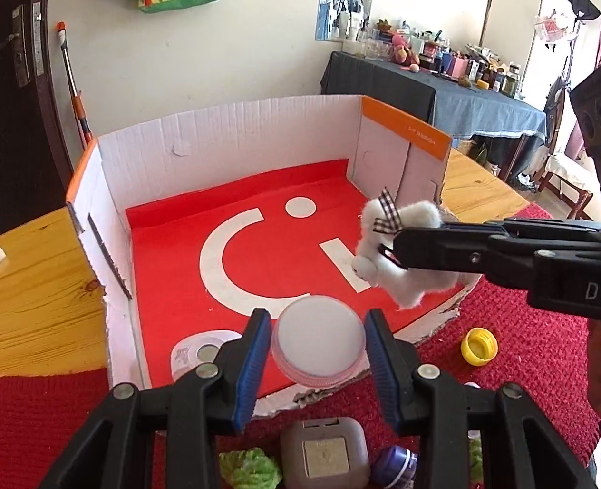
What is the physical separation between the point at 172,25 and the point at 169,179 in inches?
41.52

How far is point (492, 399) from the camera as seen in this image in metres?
0.062

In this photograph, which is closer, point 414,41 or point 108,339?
point 108,339

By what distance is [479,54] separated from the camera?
123.2 centimetres

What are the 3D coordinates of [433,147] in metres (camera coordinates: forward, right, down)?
(0.220, 0.112, -0.083)

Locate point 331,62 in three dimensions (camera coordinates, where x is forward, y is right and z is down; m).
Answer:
(1.193, 0.137, -0.871)

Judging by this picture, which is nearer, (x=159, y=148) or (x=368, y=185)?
(x=159, y=148)

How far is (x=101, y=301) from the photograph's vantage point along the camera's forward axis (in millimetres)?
211

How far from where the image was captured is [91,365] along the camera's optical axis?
166mm

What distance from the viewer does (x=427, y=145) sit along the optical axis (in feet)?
0.741

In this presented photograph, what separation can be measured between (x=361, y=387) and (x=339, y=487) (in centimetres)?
7.2

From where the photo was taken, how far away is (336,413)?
16.0 centimetres

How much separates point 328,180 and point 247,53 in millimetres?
1071

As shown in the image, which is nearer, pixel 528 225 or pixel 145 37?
pixel 528 225

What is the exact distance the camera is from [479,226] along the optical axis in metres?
0.123

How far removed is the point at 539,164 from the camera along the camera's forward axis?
161.5cm

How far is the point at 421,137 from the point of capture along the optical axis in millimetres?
230

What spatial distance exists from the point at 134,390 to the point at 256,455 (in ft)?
0.316

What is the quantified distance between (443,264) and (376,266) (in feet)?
0.129

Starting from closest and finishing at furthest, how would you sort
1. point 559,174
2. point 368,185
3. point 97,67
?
point 368,185 → point 97,67 → point 559,174

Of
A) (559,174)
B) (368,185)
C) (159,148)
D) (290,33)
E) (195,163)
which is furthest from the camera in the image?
(559,174)

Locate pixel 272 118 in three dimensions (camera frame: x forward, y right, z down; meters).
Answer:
(0.267, -0.028, -0.124)

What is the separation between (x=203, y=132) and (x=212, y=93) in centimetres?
108.4
